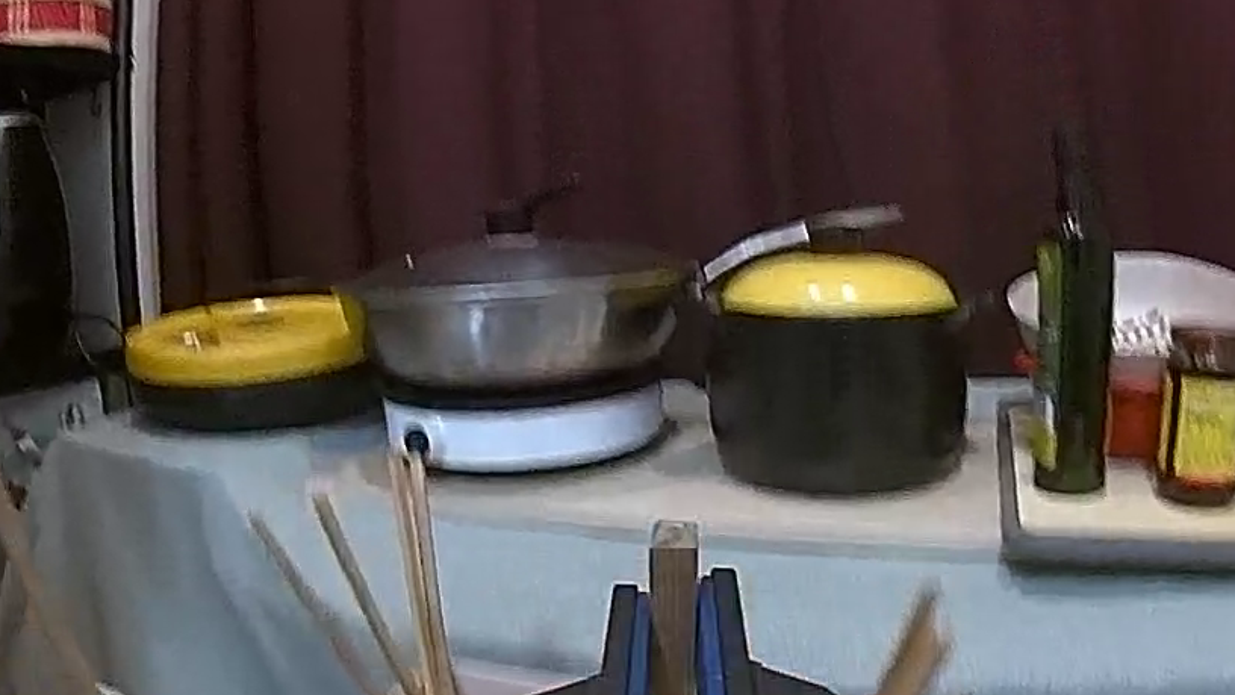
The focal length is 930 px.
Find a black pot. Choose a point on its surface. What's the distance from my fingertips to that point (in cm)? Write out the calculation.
Where the fingertips would meet: pixel (680, 636), depth ≈ 12.9 cm
Black pot: pixel (839, 382), depth ≈ 67.3 cm
Ahead = object depth − fingertip depth = 67.3 − 12.9 = 54.4 cm
Right of the fingertips ≈ 12.1 cm
Down from the fingertips ≈ -3.5 cm
Total distance = √(ahead² + right² + down²) = √(54.4² + 12.1² + (-3.5)²) = 55.8 cm
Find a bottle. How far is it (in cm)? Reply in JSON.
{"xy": [1075, 253], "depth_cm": 59.7}
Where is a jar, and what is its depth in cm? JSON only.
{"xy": [1208, 376], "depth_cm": 56.1}
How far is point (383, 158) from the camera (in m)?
1.177
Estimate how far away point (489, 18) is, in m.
1.116
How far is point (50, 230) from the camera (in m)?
0.962
